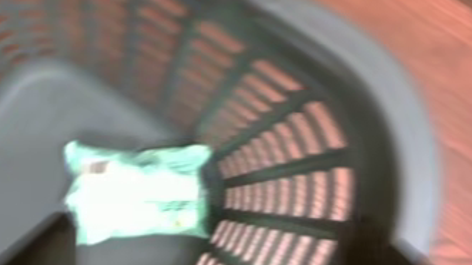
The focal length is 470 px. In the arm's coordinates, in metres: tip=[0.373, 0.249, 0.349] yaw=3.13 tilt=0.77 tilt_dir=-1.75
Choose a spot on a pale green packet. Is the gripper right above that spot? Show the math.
Pale green packet: pixel (136, 195)
Going straight down, the gripper lands at: (142, 221)
Offset right in the image: about -0.006 m
Offset up in the image: about 0.021 m
Image right, in the arm's axes = (cos(yaw), sin(yaw)) = (cos(3.13), sin(3.13)) = (-1.000, 0.012)
Image up, in the arm's axes = (-sin(yaw), cos(yaw)) = (-0.012, -1.000)
Move = offset right * image right + offset up * image up = -0.006 * (-1.000, 0.012) + 0.021 * (-0.012, -1.000) = (0.006, -0.021) m
Target = tip + move = (0.373, 0.249) + (0.006, -0.021) = (0.379, 0.228) m
Distance to move = sqrt(0.006^2 + (-0.021)^2) = 0.022 m
Lined up (within 0.02 m)? 0.022 >= 0.02, so no
